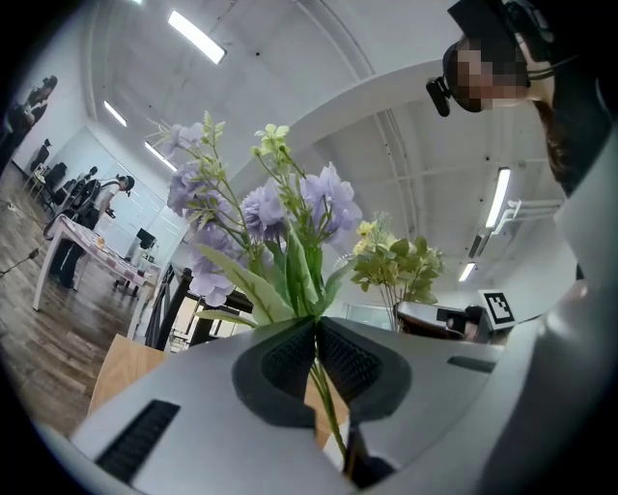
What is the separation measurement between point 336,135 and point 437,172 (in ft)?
5.873

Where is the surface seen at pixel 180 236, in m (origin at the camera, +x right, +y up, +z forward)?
(-4.132, 0.317, 3.701)

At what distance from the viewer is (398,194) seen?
8.196 ft

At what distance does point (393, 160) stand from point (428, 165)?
0.606 m

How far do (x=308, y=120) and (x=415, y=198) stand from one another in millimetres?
2579

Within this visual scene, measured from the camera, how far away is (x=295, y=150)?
1.099 m

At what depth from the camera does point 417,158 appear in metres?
1.763

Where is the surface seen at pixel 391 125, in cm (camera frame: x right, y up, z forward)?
(110.5, 165.7, 149.1)

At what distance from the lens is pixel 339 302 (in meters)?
5.673

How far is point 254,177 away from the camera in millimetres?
1456

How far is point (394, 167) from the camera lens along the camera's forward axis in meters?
2.034

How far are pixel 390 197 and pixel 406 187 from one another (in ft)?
1.356

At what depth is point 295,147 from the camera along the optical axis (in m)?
1.076

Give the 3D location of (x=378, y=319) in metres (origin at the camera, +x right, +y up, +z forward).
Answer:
(2.655, -2.883, 5.081)

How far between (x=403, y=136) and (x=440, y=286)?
540.9 centimetres

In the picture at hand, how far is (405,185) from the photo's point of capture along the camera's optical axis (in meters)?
2.233

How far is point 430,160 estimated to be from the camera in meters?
1.722
